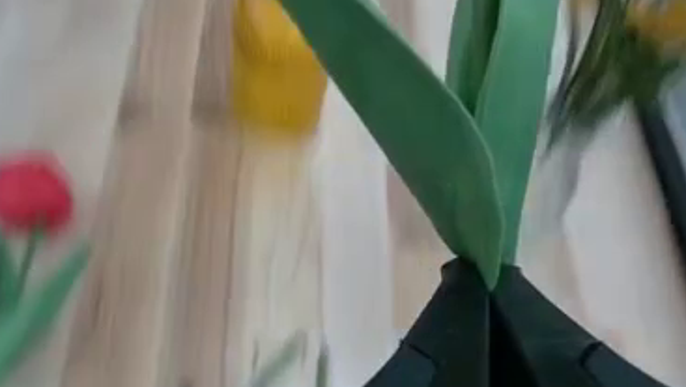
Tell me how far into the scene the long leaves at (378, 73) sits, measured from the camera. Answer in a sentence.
The range from the camera to the long leaves at (378, 73) is 4.1 in.

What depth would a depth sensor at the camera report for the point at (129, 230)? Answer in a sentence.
The z-distance from the camera to the point at (129, 230) is 14.8 in.

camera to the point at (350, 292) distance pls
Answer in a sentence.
The distance from the camera to the point at (350, 292) comes out to 14.9 in.

